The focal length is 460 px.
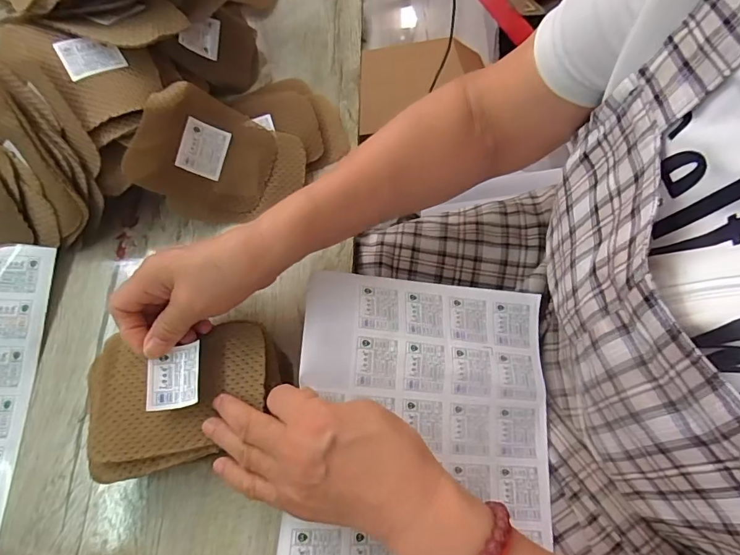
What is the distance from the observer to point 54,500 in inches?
13.96

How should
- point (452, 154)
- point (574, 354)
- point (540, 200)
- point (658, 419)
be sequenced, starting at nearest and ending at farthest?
point (658, 419) < point (574, 354) < point (452, 154) < point (540, 200)

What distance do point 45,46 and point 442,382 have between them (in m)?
0.43

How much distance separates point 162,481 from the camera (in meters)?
0.35

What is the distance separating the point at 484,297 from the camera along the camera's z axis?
408 millimetres

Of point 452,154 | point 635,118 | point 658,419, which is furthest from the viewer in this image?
point 452,154

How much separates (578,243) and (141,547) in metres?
0.37

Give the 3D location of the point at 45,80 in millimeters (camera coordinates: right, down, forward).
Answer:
(-260, -158, 369)

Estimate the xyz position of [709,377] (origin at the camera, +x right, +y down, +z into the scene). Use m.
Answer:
(0.136, 0.040, 0.185)

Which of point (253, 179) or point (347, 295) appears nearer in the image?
point (347, 295)

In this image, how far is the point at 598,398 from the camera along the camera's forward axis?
0.863 ft

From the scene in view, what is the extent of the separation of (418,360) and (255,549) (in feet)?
0.60

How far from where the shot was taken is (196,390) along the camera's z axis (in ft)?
1.06

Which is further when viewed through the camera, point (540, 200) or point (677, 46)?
point (540, 200)

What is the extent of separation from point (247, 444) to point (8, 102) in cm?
32.7

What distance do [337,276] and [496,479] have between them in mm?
205

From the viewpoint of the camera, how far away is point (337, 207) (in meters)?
0.34

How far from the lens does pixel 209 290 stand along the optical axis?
0.31 meters

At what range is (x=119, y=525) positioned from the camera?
0.34m

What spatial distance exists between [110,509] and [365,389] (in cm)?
21.2

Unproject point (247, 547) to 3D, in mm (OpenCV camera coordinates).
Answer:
(-89, 196, 334)

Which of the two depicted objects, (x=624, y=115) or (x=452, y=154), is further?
(x=452, y=154)

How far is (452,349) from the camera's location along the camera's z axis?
0.38 meters
